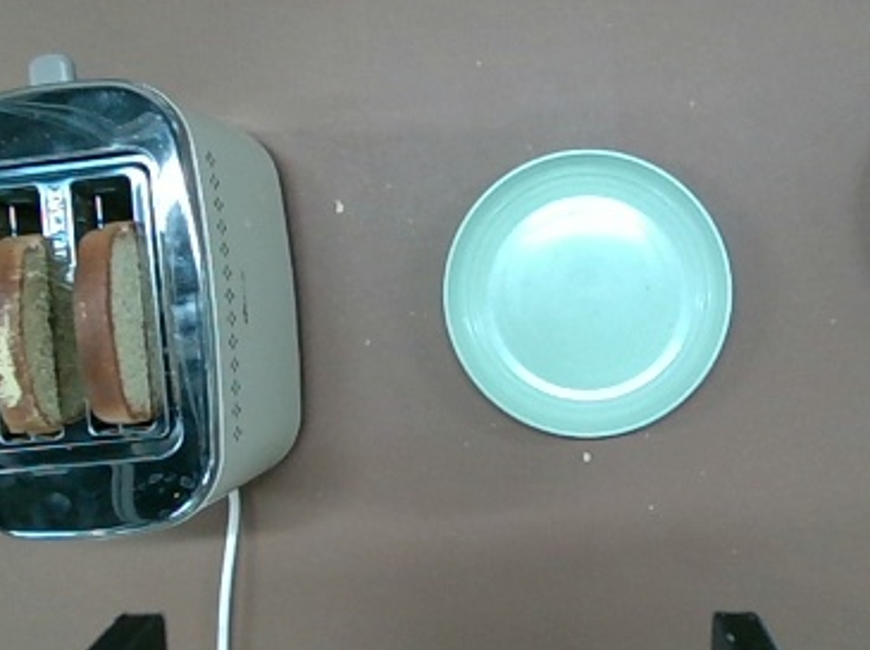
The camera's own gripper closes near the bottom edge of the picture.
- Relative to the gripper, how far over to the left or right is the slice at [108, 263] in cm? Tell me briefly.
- Best guess: 18.8 cm left.
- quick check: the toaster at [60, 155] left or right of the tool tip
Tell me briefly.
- Left.
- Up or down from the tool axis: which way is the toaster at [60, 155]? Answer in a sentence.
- Go up.
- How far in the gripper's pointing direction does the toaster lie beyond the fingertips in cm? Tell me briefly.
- Approximately 34.1 cm.
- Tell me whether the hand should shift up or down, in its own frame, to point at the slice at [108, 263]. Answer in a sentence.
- You'd move up.
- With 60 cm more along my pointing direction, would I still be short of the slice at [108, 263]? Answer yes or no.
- No
